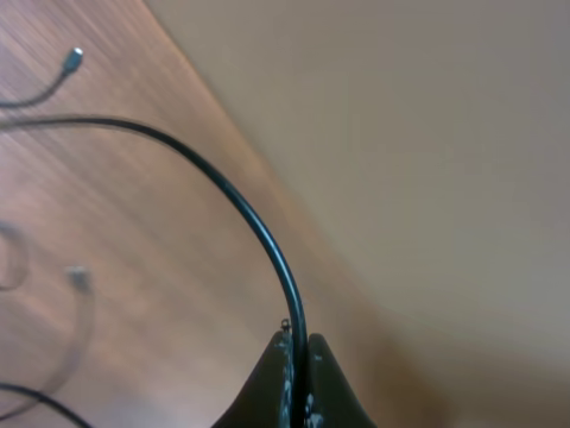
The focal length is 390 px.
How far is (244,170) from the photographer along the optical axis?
0.627 m

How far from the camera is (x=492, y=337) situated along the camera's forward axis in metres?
0.739

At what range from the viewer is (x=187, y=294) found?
51.6 centimetres

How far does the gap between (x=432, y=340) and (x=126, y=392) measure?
646mm

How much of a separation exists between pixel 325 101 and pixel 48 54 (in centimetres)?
33.6

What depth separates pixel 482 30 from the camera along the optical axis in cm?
39.4

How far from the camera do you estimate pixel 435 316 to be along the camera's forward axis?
30.31 inches

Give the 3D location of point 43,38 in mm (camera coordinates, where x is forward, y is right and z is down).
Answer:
(440, -270, -196)

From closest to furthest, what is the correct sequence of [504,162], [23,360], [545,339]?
[23,360]
[504,162]
[545,339]

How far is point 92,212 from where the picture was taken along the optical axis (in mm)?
446

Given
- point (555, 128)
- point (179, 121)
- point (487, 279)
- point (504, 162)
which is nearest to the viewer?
point (555, 128)

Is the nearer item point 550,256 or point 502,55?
point 502,55

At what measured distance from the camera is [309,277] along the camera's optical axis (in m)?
0.701

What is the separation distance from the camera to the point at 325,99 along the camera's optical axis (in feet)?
1.737

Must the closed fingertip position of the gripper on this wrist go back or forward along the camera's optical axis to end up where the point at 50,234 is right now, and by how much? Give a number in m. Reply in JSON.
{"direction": "forward", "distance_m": 0.317}

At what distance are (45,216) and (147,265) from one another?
0.124m

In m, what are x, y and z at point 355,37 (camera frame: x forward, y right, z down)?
(0.456, 0.084, -0.211)

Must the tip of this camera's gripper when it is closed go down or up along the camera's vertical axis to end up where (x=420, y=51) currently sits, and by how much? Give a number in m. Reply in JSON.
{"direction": "up", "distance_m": 0.221}

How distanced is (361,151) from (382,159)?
0.034 m

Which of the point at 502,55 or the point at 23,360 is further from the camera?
the point at 502,55

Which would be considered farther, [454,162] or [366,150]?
[366,150]

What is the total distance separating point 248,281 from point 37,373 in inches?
11.36

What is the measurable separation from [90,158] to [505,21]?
475 millimetres

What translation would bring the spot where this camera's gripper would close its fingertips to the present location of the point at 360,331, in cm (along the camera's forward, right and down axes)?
(69.4, 15.3, 20.8)

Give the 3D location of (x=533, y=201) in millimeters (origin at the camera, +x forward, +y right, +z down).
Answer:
(505, 338, -17)

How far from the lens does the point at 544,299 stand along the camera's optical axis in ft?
2.026

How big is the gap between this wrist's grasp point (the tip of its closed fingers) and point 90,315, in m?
0.402
